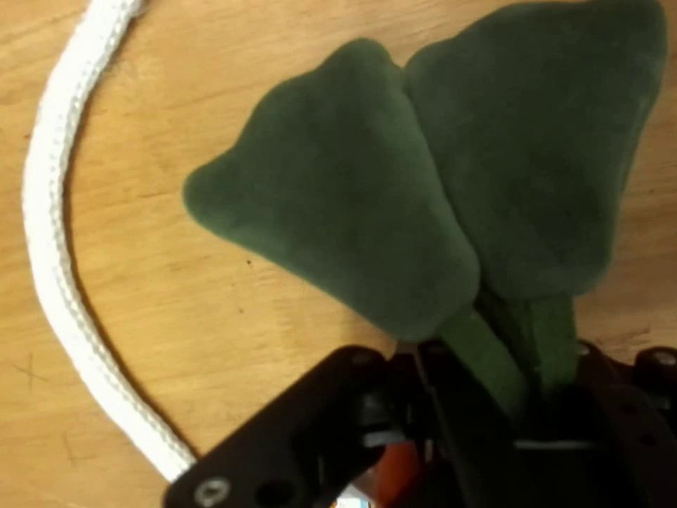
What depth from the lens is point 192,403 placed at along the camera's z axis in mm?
227

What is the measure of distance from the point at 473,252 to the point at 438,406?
4.4 centimetres

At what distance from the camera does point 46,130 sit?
208mm

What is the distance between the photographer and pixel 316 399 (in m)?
0.11

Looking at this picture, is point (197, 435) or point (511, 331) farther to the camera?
point (197, 435)

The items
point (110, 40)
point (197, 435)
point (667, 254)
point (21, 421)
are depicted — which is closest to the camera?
point (667, 254)

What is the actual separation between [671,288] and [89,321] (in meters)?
0.23

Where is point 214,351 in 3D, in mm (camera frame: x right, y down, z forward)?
(-51, 40, 219)

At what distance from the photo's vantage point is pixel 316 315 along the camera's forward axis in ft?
0.67

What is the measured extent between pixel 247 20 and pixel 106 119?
6.8cm

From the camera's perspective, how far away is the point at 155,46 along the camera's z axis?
199 mm

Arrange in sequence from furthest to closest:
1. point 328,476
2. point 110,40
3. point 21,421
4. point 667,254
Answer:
point 21,421
point 110,40
point 667,254
point 328,476

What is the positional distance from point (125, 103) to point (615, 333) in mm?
201

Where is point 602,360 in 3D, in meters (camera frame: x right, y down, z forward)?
(0.063, 0.025, 0.118)

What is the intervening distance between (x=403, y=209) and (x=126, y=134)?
131 millimetres

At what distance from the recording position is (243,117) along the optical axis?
19.6 centimetres

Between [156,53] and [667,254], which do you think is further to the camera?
[156,53]

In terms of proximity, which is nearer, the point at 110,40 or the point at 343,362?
the point at 343,362

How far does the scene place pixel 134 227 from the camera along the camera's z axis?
217 millimetres

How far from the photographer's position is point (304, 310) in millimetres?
205

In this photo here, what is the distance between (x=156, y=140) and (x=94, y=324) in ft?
0.28

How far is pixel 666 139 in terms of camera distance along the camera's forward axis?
0.524 ft

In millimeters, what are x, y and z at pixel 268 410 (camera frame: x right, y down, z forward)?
(-14, 31, 105)
